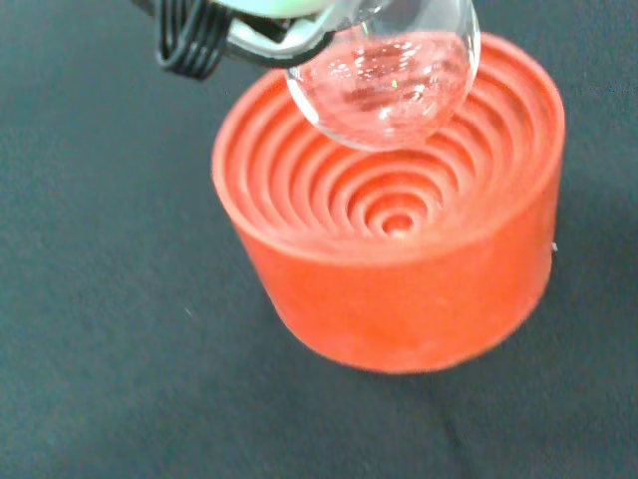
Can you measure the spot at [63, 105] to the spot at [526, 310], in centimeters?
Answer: 23.1 cm
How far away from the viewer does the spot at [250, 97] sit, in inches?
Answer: 7.3 in
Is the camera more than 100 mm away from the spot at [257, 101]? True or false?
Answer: true
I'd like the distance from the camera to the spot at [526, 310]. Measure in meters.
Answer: 0.175 m
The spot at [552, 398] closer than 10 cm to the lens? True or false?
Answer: false
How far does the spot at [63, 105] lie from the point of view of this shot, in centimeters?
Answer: 29.1 cm
